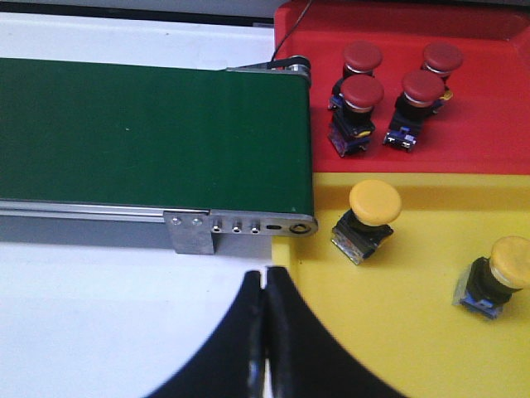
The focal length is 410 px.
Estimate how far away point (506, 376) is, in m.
0.30
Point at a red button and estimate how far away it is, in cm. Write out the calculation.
Location: (361, 90)
Opposite edges: (341, 91), (383, 91)
Span in the image = 383 − 341 = 42 px
Actual span ≈ 3.7 cm
Depth = focal length × actual span ÷ span in the image = 410 × 3.7 ÷ 42 = 36.1 cm
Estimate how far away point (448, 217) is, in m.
0.38
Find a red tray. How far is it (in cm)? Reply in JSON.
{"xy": [479, 134], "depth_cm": 43.6}
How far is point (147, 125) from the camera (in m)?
0.34
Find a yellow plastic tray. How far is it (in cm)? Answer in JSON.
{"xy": [385, 306], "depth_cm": 33.0}
